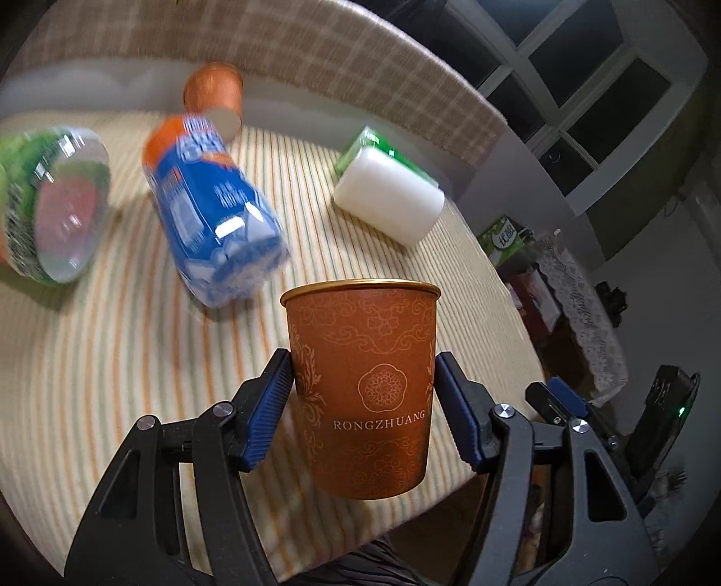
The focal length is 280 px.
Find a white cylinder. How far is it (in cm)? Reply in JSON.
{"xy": [376, 190], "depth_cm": 24.7}
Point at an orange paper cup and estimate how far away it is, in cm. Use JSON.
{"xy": [364, 336], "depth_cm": 8.9}
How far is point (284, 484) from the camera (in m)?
0.12
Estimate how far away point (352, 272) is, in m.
0.24
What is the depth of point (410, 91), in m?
0.34
